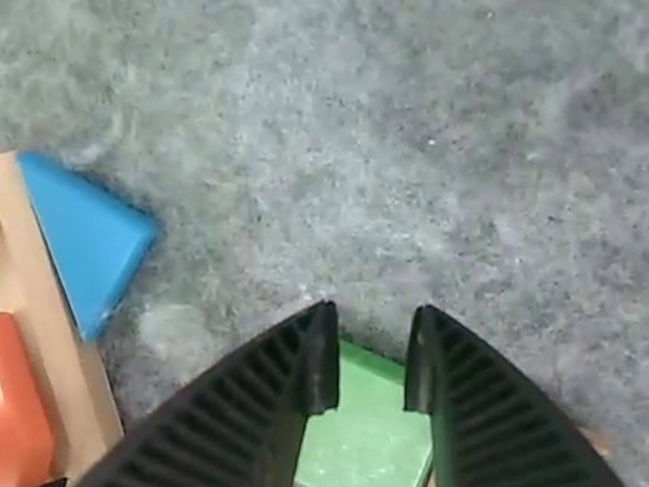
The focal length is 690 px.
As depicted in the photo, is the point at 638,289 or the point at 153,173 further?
the point at 153,173

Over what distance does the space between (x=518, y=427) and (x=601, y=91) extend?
0.080 metres

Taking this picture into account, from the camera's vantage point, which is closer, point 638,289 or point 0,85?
point 638,289

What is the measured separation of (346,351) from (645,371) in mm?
68

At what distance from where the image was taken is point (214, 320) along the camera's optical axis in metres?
0.179

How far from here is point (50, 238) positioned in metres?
0.175

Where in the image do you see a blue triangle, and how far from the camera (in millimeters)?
[87,237], 172 millimeters

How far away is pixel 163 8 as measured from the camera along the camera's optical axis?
0.531ft

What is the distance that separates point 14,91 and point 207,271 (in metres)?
0.064

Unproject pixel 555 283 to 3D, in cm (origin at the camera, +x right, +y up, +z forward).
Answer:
(5.2, -0.9, 15.4)

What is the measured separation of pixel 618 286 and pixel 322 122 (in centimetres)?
7.7

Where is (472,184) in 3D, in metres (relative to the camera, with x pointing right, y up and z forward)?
(0.033, 0.013, 0.154)

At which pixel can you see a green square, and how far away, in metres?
[365, 447], 0.166 metres

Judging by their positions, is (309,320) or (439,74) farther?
(439,74)

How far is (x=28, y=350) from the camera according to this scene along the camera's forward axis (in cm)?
18.9

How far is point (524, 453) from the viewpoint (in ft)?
0.301

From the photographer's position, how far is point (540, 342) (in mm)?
158

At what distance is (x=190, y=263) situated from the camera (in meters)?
0.177

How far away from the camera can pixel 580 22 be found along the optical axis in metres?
0.140
